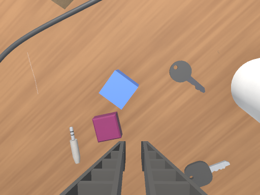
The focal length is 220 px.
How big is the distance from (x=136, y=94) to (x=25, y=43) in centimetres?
12.3

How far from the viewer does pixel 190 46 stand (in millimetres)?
212

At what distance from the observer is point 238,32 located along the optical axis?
0.207 metres

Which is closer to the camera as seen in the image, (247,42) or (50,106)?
(247,42)

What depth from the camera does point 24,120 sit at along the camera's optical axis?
0.772ft

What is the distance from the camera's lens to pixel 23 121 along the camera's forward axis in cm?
23.5

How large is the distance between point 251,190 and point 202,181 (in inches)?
2.06

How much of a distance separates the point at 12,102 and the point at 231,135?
0.227 metres

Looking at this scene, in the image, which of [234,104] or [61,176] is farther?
[61,176]

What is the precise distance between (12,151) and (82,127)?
0.083 metres

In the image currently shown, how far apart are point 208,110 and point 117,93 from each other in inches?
3.69

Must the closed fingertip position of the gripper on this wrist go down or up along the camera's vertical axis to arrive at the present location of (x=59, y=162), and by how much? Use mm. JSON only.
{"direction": "down", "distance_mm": 34}

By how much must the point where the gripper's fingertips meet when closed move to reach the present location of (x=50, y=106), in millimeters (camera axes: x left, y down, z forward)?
(85, -27, 77)

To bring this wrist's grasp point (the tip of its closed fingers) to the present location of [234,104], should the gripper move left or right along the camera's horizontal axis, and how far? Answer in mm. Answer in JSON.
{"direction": "right", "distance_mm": 100}

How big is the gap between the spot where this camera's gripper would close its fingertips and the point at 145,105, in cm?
7.7

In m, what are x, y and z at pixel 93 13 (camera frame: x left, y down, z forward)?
(0.035, -0.080, 0.214)

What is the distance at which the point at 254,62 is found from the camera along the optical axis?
7.30 inches

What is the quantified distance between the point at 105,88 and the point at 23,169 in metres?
0.136

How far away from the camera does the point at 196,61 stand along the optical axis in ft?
0.701

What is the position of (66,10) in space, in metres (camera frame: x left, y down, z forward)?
(0.062, -0.084, 0.215)

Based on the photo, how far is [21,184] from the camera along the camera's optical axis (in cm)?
24.7

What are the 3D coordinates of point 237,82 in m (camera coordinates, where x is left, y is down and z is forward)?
(-0.095, -0.014, 0.195)

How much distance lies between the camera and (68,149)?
237mm

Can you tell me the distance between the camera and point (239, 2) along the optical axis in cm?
20.3

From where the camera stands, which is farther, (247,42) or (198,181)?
(198,181)
